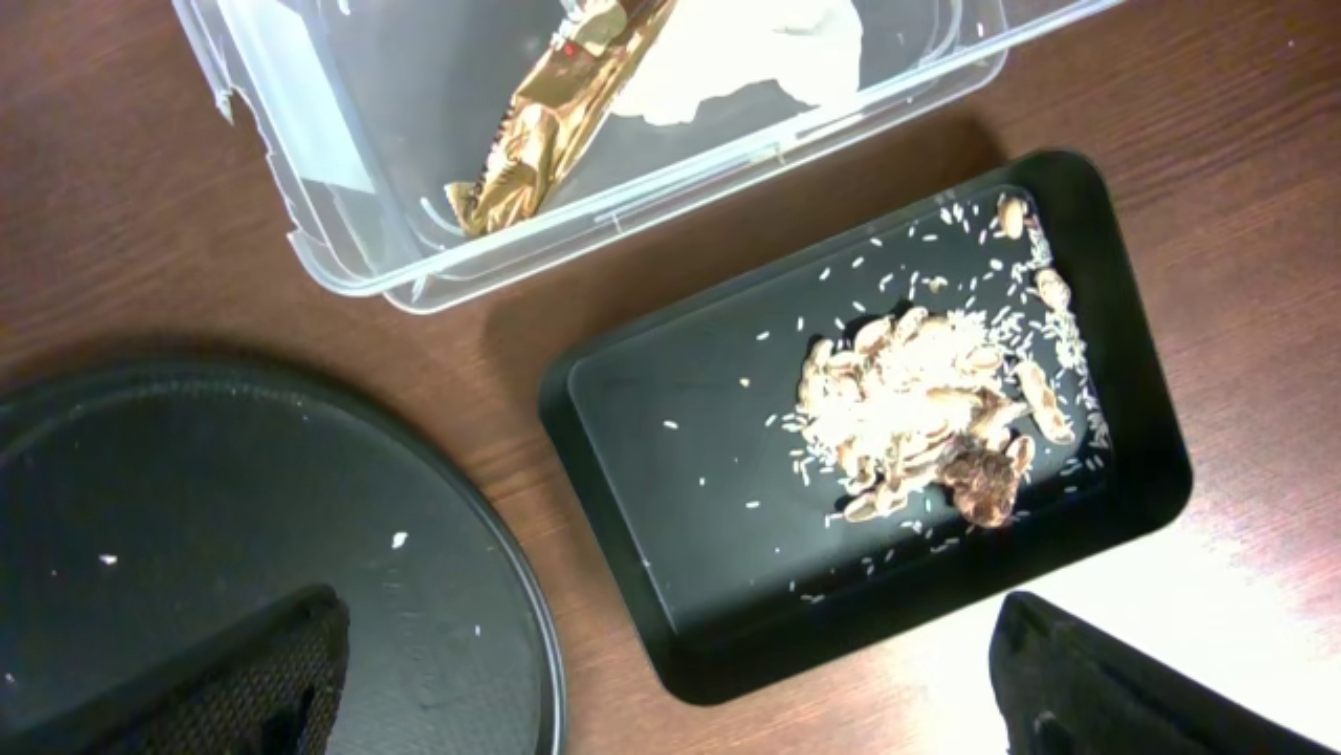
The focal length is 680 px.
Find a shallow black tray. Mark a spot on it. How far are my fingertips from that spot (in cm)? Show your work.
Where the fingertips would meet: pixel (663, 625), depth: about 9.5 cm
Shallow black tray: pixel (692, 439), depth: about 34.7 cm
Ahead = object depth - fingertip depth = 34.7 - 9.5 = 25.2 cm
Right of the fingertips: about 1.4 cm
Down from the fingertips: about -0.2 cm
Straight-line distance = sqrt(ahead^2 + right^2 + down^2) = sqrt(25.2^2 + 1.4^2 + (-0.2)^2) = 25.2 cm
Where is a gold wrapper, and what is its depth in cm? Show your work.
Pixel: (550, 126)
Opposite edges: (522, 83), (593, 134)
Span in pixels = sqrt((593 - 522)^2 + (134 - 83)^2) = 87 px
Actual span: about 3.7 cm
Depth = focal length * actual span / span in pixels = 680 * 3.7 / 87 = 28.9 cm
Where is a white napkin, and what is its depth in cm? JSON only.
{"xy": [732, 51], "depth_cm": 30.3}
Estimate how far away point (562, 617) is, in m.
0.36
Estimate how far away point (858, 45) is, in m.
0.30
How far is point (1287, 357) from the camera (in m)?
0.35
